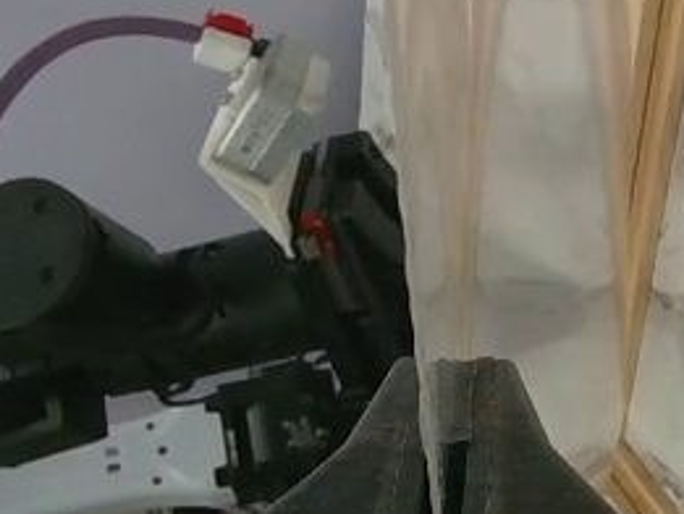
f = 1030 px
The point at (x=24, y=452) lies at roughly 0.47 m from the camera.
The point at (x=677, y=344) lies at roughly 0.40 m from the camera.
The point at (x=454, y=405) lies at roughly 0.12 m from the camera.
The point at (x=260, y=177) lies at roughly 0.38 m from the camera.
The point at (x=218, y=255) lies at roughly 0.44 m from the camera.
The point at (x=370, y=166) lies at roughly 0.43 m from the camera.
